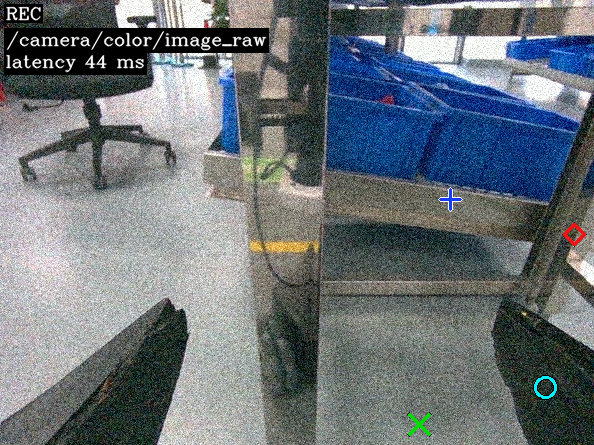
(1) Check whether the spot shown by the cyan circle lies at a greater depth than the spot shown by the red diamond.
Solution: no
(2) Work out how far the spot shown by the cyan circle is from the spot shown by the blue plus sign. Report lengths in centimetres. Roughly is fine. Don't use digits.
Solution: eighty-three centimetres
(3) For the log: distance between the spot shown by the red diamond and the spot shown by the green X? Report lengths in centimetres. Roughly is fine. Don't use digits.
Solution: fifty centimetres
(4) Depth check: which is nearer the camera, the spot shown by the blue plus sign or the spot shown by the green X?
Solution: the spot shown by the green X
